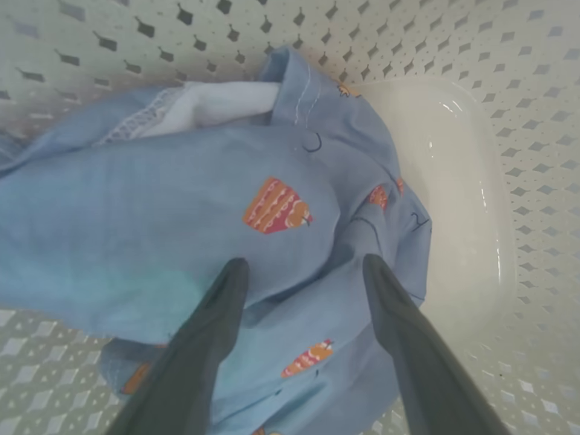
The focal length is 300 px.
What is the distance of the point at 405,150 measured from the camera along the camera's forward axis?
17.9 centimetres

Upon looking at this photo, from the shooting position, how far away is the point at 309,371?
127mm

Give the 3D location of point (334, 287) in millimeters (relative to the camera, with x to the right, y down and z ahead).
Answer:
(17, 27, 113)

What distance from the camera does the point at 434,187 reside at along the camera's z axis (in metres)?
0.183

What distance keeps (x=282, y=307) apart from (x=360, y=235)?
0.146 ft

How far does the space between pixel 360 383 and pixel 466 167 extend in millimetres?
142

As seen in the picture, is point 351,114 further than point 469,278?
No

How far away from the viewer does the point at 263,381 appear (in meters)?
0.120

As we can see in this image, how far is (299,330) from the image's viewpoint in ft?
0.377

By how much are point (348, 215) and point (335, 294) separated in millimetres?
37

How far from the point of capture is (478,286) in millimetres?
192

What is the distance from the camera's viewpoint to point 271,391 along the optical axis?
0.126 meters

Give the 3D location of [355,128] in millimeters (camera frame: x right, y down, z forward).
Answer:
(31, -43, 138)

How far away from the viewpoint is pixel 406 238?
0.544 ft

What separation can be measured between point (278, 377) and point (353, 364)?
0.046 m

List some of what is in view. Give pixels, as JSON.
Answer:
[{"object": "clothes", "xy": [139, 229]}]

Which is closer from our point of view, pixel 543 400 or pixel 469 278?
pixel 543 400
